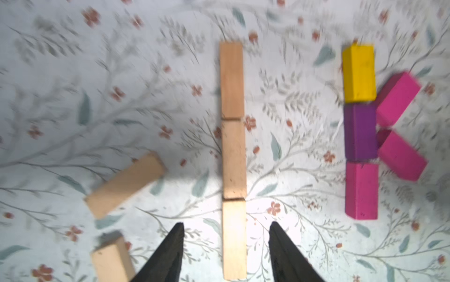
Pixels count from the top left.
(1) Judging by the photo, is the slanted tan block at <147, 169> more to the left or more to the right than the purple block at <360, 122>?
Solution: left
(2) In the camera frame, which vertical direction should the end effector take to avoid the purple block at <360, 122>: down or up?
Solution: down
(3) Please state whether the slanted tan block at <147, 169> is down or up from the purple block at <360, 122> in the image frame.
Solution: down
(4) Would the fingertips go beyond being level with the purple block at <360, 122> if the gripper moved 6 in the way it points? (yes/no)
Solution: Yes.
